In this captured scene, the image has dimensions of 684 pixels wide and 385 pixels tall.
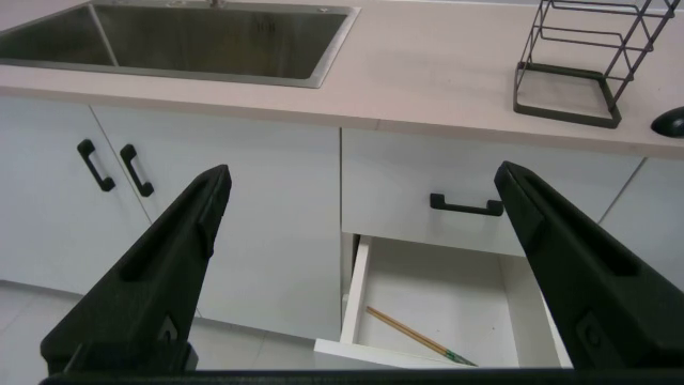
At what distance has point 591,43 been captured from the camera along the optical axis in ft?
2.094

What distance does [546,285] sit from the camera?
0.102 m

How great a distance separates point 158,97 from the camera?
0.481 meters

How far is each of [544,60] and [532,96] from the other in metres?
0.172

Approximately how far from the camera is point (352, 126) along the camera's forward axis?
44.7 cm

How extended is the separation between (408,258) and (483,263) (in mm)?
163

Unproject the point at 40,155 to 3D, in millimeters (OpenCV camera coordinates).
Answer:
(-536, -78, 624)

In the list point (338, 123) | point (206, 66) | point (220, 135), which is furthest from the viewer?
point (206, 66)

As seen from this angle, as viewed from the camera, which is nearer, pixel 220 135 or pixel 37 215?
pixel 220 135

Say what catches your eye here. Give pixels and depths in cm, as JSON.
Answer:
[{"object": "open drawer", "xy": [449, 310], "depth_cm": 69.1}, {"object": "closed drawer", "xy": [466, 203], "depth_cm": 51.9}, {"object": "thin wooden stick", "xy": [416, 336], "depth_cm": 65.3}]

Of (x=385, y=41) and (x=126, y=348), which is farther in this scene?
(x=385, y=41)

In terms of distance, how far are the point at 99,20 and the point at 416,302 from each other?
103.0 centimetres

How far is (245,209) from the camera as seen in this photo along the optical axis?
2.013 ft

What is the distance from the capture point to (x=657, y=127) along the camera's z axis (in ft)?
1.350

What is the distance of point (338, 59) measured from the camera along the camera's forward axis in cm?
58.4

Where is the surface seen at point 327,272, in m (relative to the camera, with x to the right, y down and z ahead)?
(-0.025, 0.145, 0.693)

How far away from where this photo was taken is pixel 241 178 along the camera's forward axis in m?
0.565

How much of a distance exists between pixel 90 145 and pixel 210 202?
60.8cm
